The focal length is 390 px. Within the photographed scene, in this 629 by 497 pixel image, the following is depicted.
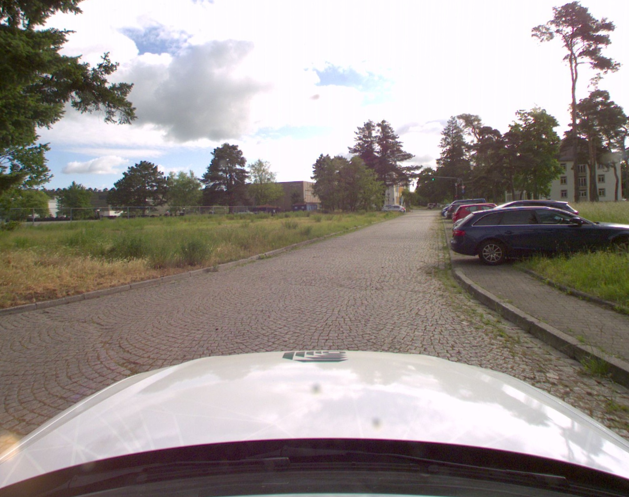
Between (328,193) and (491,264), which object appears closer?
(491,264)

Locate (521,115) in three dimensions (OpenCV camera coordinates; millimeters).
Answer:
(38376, -24320, 69494)

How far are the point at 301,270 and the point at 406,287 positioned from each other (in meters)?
2.99

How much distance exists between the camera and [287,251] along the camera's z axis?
1486cm

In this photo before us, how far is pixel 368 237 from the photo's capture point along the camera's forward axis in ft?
62.1

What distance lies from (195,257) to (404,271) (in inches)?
222

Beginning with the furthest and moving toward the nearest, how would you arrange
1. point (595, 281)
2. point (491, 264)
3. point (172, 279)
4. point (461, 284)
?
point (491, 264) > point (172, 279) > point (461, 284) > point (595, 281)

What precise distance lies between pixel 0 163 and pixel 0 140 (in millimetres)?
23570

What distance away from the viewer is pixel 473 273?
850cm

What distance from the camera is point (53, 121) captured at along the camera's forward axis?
880cm

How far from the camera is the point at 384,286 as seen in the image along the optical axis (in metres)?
7.52

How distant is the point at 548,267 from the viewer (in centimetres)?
788

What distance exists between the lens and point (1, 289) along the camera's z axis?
266 inches

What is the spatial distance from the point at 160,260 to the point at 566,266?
30.4ft

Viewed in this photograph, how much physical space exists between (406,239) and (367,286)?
9912 millimetres

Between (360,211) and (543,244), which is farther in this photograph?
(360,211)

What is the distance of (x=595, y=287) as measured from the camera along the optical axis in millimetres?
5972

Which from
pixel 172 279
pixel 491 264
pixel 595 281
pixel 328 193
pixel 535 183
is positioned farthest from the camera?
pixel 535 183

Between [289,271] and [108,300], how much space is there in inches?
157

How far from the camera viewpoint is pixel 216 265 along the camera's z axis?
1059cm

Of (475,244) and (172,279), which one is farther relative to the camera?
(475,244)

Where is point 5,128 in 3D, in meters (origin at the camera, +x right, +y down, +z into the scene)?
(-6.14, -2.35, 7.36)

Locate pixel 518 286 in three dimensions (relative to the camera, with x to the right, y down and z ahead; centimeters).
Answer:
(364, 64, 704)
